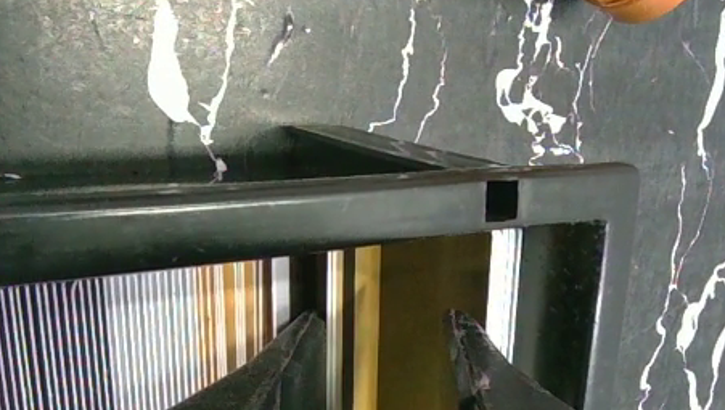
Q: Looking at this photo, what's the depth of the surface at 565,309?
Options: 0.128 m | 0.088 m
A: 0.128 m
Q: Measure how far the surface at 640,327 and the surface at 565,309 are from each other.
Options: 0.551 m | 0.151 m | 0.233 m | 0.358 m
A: 0.151 m
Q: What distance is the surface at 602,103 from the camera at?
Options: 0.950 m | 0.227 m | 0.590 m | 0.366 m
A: 0.227 m
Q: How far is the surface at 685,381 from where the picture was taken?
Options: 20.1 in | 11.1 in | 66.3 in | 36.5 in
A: 11.1 in
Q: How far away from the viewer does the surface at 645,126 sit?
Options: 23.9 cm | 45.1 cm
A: 23.9 cm
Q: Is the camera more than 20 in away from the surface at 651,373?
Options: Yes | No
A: No
